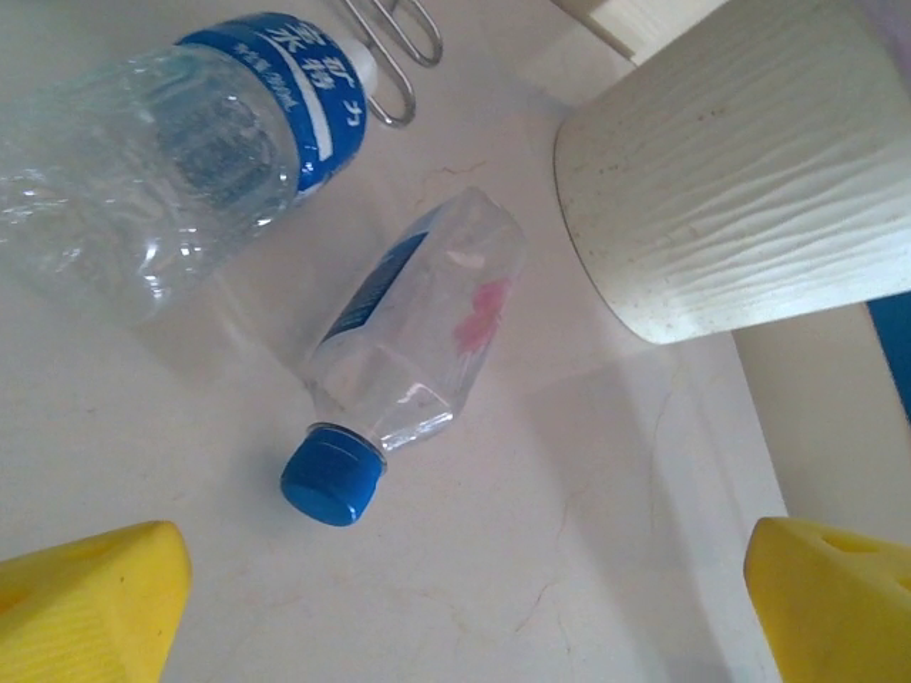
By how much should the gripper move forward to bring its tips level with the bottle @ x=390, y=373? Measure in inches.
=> 4.2 in in the pointing direction.
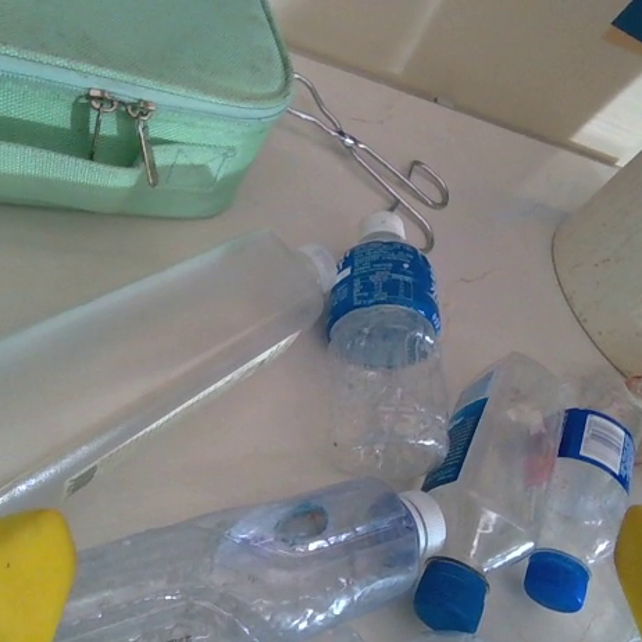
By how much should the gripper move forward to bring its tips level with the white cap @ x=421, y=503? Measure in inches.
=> 4.9 in in the pointing direction.
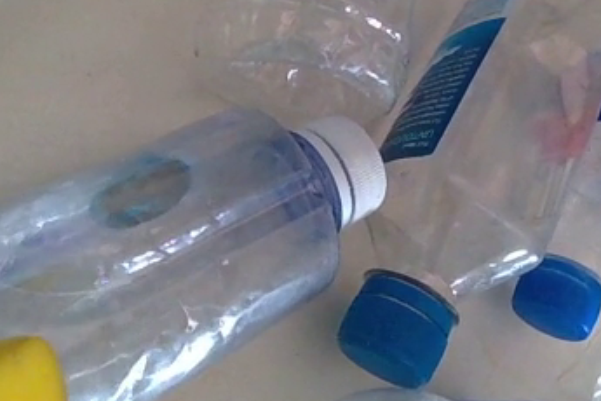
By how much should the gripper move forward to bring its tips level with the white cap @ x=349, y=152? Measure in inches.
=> 3.8 in in the pointing direction.
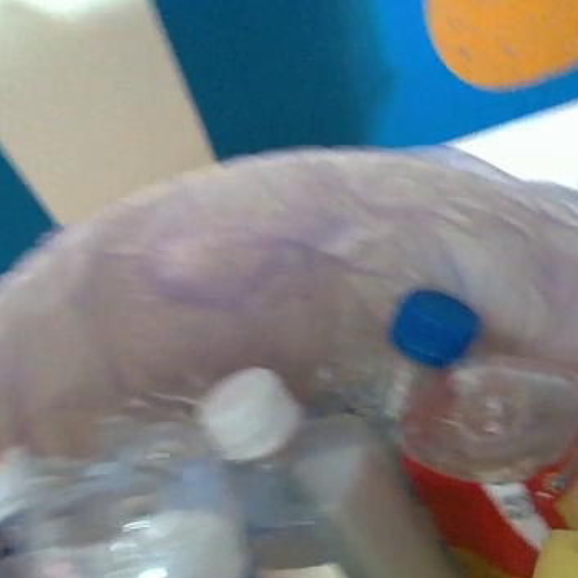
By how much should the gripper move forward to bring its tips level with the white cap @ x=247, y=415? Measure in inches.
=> 4.5 in in the pointing direction.
